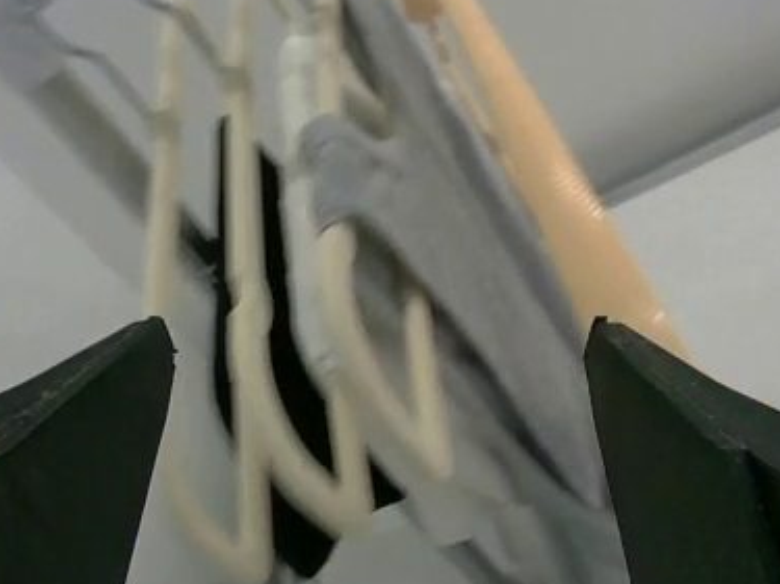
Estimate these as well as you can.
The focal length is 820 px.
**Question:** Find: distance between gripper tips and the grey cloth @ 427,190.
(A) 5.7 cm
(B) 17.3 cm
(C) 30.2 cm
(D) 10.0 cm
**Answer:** B

